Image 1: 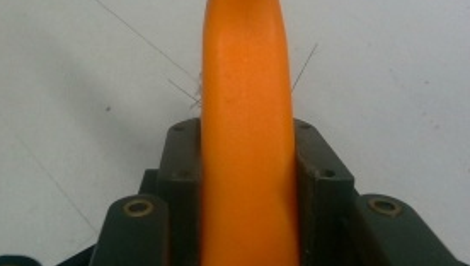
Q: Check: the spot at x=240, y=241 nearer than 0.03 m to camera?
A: No
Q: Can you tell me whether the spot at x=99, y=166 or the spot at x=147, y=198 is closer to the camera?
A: The spot at x=147, y=198
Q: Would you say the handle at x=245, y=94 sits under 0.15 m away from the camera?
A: Yes
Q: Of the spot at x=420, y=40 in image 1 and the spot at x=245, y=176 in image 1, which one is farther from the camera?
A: The spot at x=420, y=40 in image 1
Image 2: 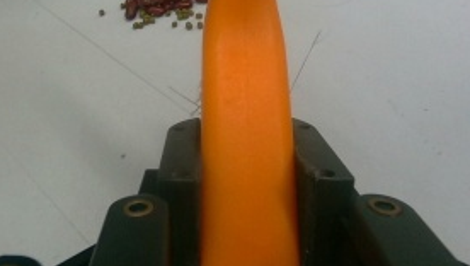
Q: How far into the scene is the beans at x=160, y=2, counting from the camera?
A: Approx. 0.281 m
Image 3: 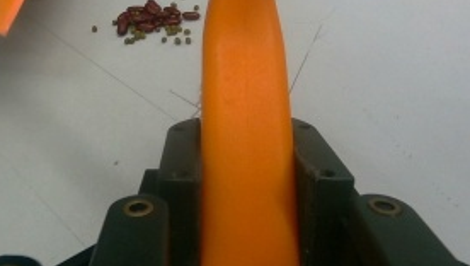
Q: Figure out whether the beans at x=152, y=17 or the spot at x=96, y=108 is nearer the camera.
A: The spot at x=96, y=108
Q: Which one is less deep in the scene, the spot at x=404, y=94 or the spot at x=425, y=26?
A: The spot at x=404, y=94
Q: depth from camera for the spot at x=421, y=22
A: Approx. 0.310 m
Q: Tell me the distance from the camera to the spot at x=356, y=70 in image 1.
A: Approx. 0.224 m
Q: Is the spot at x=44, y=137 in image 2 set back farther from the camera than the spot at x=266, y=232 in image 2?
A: Yes
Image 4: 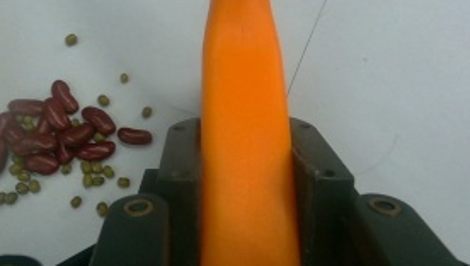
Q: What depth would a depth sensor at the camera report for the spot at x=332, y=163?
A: Approx. 0.083 m
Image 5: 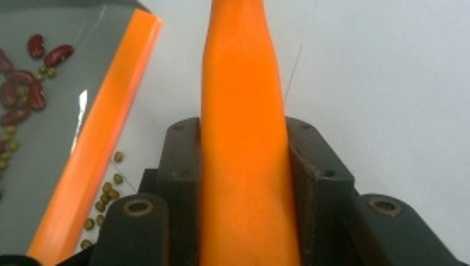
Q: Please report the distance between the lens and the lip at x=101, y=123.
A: Approx. 0.173 m
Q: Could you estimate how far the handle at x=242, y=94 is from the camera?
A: Approx. 0.096 m
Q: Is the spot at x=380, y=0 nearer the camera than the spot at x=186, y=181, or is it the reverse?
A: The spot at x=186, y=181
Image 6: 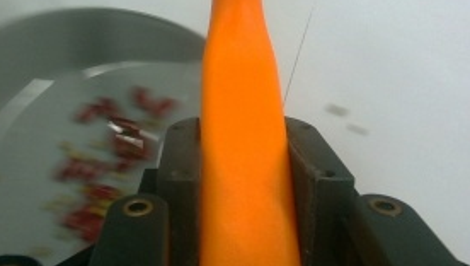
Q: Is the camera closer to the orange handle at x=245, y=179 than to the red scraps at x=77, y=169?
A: Yes
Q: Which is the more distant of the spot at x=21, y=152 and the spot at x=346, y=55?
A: The spot at x=346, y=55
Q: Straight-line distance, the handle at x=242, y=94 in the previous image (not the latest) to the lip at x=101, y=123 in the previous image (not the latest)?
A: Approx. 0.102 m
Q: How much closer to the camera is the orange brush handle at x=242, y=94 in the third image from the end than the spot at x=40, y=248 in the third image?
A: 0.095 m
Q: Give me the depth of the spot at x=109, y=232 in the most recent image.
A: Approx. 0.062 m
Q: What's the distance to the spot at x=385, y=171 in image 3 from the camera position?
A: Approx. 0.225 m
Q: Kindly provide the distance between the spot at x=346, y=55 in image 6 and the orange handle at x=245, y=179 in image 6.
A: Approx. 0.200 m
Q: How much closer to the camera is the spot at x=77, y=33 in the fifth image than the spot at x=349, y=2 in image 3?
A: 0.116 m
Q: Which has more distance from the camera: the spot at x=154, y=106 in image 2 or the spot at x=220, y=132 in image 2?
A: The spot at x=154, y=106 in image 2
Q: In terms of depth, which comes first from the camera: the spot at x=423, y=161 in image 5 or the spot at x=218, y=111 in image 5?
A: The spot at x=218, y=111 in image 5
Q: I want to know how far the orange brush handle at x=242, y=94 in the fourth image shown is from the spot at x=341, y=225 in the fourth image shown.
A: Approx. 0.039 m
